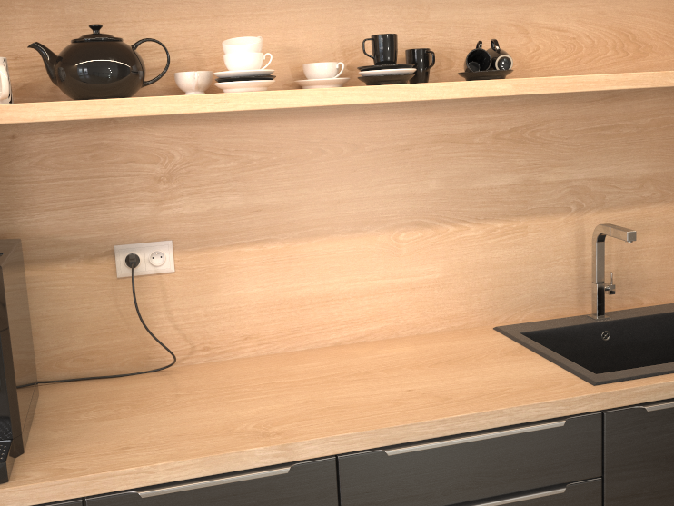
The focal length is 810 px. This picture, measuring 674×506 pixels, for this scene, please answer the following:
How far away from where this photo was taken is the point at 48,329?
2.04 meters

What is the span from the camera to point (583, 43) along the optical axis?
231cm

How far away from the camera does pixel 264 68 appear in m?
1.89

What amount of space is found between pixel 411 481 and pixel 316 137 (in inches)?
36.4

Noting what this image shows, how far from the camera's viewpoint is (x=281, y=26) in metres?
2.07

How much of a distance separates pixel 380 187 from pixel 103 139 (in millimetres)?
743

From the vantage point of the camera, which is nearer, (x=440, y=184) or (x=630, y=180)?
(x=440, y=184)

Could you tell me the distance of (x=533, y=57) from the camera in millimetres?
2278

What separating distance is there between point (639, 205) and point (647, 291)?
271 millimetres

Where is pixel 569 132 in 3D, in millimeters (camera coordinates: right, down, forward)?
(677, -353, 2346)

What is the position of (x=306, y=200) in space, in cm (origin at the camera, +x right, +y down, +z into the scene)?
(-8, -14, 217)

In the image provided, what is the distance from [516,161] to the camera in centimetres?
232

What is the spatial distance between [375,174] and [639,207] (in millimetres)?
853

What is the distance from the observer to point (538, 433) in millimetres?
1786

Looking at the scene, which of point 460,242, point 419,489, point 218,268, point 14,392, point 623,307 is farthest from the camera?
point 623,307

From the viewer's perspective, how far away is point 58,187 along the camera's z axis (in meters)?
1.99

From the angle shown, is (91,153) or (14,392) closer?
(14,392)

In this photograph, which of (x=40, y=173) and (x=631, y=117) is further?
(x=631, y=117)

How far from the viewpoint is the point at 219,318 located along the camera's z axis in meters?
2.16

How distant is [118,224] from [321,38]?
715 mm

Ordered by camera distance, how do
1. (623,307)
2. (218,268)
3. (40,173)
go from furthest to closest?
(623,307) → (218,268) → (40,173)

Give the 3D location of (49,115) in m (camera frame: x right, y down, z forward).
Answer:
(-0.62, -0.30, 1.72)

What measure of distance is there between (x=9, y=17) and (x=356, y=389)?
1.21 m
